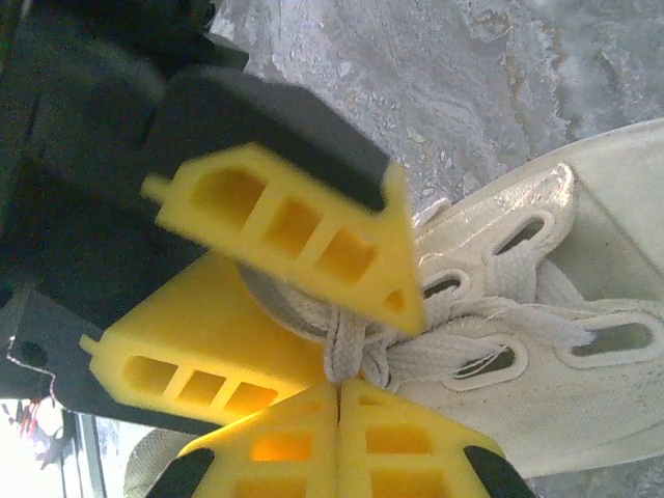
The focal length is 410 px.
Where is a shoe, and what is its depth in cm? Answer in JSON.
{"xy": [537, 353], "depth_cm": 10.5}
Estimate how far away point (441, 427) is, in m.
0.069
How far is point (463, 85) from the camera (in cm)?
20.6
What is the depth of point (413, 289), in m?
0.084
